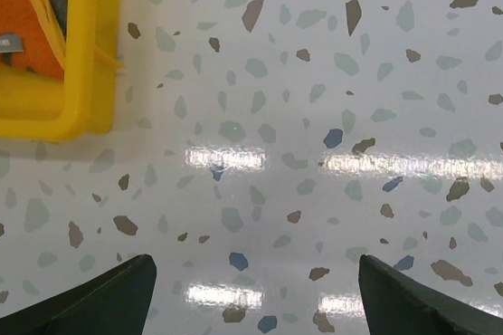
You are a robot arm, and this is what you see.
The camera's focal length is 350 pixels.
Input: Measure the sideways offset of the orange cloth @ column 16, row 9 from the jaws. Use centimetres. Answer in a sentence.
Output: The left/right displacement of the orange cloth @ column 16, row 9 relative to the tool tip is 18 centimetres left.
Input: How far past the fingertips, in the pointing direction, is the orange cloth @ column 16, row 9? Use centimetres. Answer in a sentence.
Output: Moving straight along its axis, the tool tip reaches the level of the orange cloth @ column 16, row 9 after 20 centimetres.
